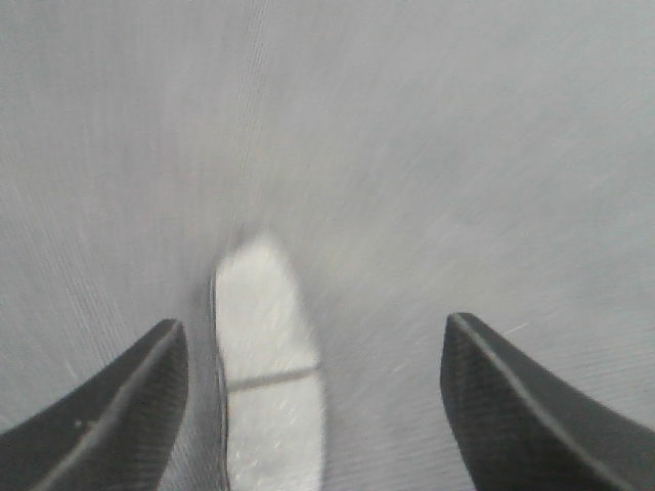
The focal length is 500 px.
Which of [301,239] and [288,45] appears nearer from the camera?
[301,239]

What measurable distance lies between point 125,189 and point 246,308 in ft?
0.229

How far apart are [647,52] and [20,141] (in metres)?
0.340

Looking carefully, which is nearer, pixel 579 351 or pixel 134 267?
pixel 134 267

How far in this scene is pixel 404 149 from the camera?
0.241 metres

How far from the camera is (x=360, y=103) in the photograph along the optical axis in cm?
24.4

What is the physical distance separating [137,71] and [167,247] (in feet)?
0.267

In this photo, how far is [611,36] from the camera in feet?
0.992

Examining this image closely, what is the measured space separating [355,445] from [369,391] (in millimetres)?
20

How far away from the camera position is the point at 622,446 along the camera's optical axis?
0.068 metres

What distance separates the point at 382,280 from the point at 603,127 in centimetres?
16.0

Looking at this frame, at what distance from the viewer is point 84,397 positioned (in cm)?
8.2

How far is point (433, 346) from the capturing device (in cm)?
21.1

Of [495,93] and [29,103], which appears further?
[495,93]

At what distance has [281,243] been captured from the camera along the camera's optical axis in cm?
21.1

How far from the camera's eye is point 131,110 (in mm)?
215

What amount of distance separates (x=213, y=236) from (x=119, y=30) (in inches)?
4.12

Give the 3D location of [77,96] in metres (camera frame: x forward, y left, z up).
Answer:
(0.212, 0.099, 0.053)

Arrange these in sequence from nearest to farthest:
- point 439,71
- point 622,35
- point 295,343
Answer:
point 295,343 → point 439,71 → point 622,35

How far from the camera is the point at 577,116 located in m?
0.274

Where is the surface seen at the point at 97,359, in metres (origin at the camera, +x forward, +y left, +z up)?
(0.181, 0.077, -0.049)

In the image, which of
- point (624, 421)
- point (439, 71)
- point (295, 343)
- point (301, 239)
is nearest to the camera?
point (624, 421)

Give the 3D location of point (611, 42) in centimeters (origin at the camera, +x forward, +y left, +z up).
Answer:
(30.0, -17.5, 10.7)
